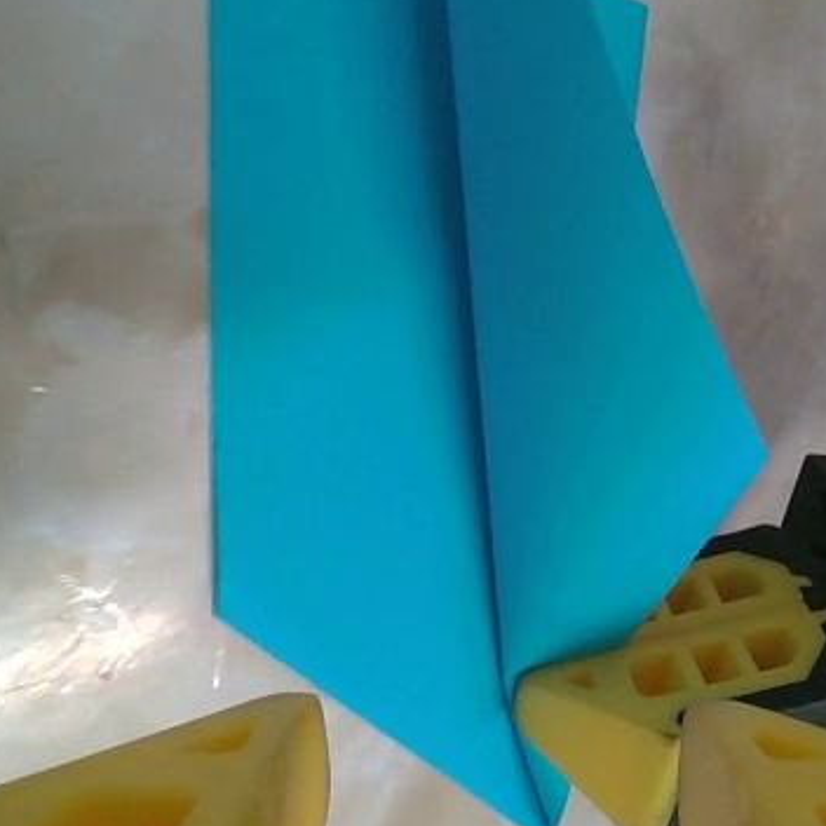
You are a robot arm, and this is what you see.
How far back from the lens is the paper at [395, 376]?
Answer:
approximately 15.1 cm
Shift needed to aim at the paper at [395, 376], excluding any forward motion?
Answer:
1.8 cm to the left, 1.0 cm up
